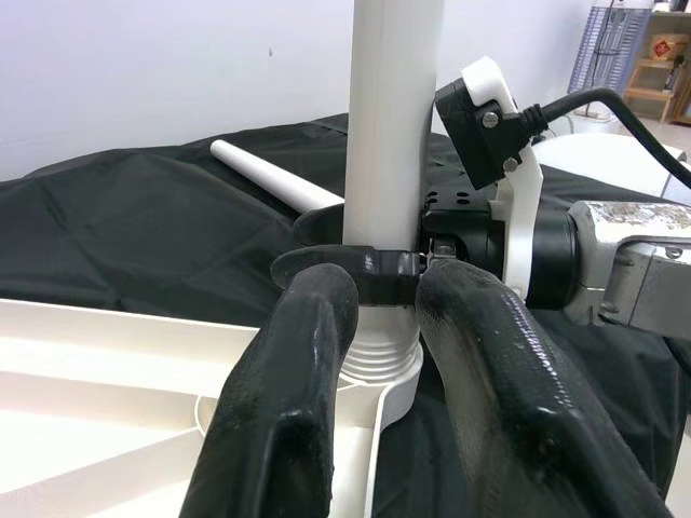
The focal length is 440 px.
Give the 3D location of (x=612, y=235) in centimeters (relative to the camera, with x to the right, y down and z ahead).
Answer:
(11.6, -0.9, 19.4)

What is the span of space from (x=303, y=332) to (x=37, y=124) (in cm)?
56.0

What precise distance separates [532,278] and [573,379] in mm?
154

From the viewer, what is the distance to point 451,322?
7.7 centimetres

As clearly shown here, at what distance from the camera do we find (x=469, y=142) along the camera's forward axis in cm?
18.4

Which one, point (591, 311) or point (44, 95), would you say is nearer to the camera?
point (591, 311)

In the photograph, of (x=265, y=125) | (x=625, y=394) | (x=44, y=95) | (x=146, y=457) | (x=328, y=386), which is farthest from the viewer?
(x=265, y=125)

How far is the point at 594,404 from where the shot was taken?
6.0 centimetres

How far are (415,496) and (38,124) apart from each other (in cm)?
53.6

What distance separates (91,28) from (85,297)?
13.91 inches

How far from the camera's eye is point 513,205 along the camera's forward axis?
0.190m

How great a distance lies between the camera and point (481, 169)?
188 mm

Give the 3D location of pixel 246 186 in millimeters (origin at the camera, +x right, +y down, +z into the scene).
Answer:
(-134, -90, 562)

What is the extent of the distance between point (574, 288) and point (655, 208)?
5.6cm

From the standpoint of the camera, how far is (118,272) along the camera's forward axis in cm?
35.6

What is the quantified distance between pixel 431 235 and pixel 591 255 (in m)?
0.072

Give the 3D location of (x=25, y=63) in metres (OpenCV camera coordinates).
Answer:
(-0.348, -0.207, 0.465)

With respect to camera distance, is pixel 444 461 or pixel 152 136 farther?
pixel 152 136

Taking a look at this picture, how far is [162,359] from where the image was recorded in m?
0.263

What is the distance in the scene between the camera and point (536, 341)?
64mm

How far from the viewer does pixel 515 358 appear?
6.1 centimetres

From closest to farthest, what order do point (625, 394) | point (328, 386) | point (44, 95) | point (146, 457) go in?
point (328, 386) < point (146, 457) < point (625, 394) < point (44, 95)

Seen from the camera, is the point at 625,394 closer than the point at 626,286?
No
